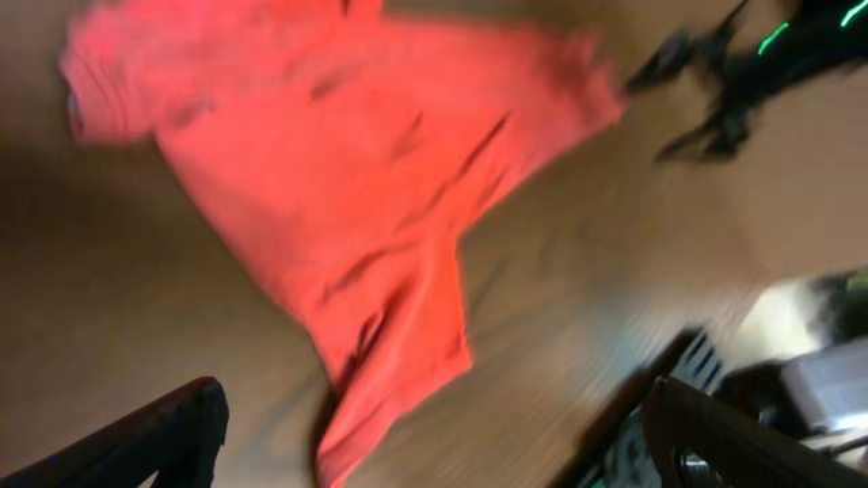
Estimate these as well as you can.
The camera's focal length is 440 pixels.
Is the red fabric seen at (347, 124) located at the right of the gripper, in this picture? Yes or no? No
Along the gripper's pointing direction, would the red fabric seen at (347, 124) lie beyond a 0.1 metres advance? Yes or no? Yes
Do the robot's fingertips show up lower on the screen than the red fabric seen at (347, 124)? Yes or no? Yes
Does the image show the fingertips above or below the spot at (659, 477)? Above
